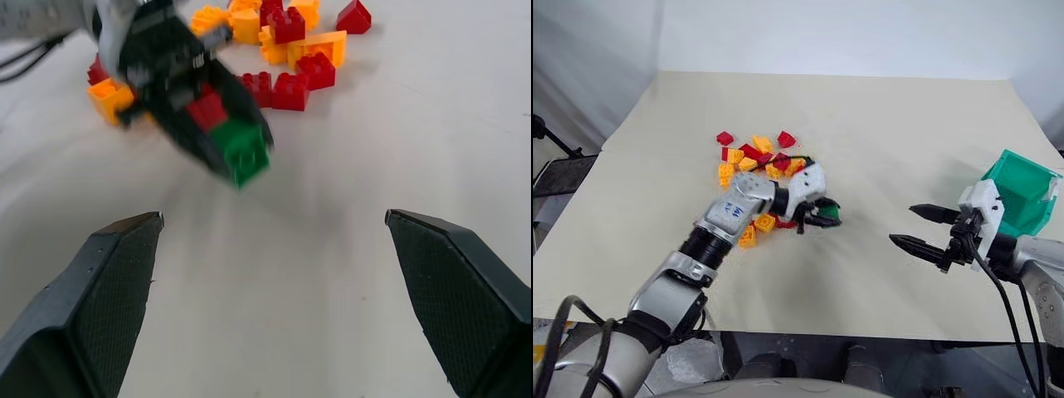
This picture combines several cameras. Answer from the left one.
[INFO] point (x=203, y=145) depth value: 0.191 metres.
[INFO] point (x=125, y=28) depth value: 0.189 metres.
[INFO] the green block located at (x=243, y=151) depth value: 0.197 metres.
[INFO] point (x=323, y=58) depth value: 0.326 metres.
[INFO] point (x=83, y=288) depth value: 0.060 metres.
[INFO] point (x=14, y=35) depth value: 0.229 metres.
